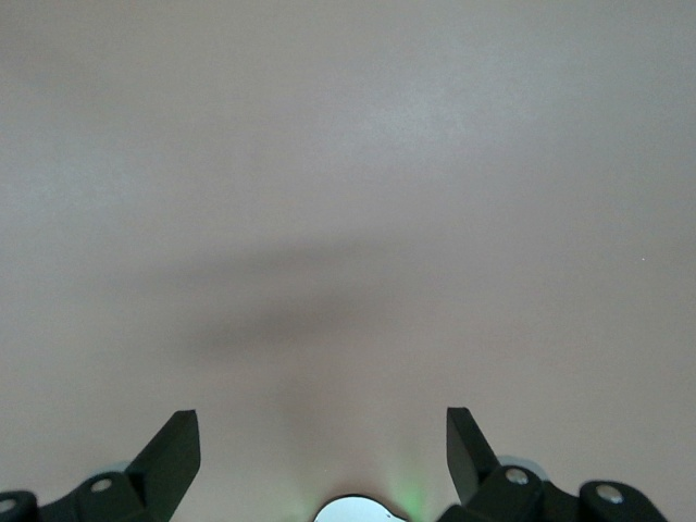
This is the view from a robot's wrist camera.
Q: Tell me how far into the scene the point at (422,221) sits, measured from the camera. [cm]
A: Approximately 61.0 centimeters.
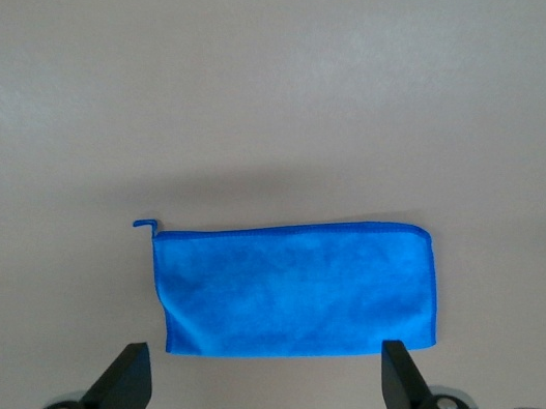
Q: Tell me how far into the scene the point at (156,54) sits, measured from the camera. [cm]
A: Approximately 38.9 centimeters.
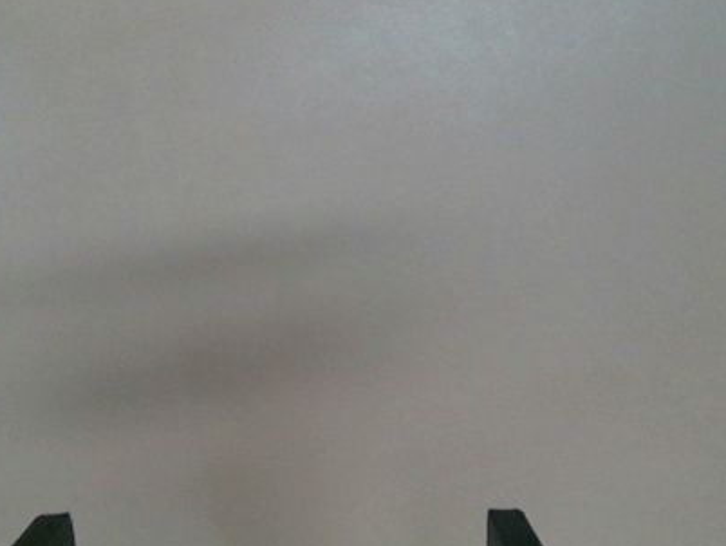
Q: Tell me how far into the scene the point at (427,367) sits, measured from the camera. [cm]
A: Approximately 64.7 centimeters.
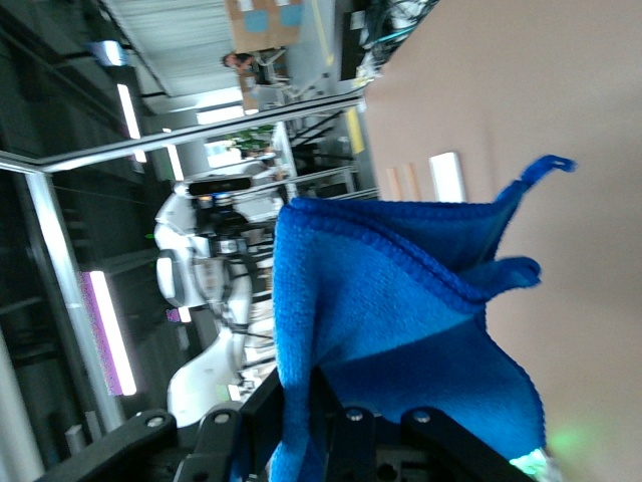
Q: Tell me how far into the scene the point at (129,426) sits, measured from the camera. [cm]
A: Approximately 10.8 centimeters.
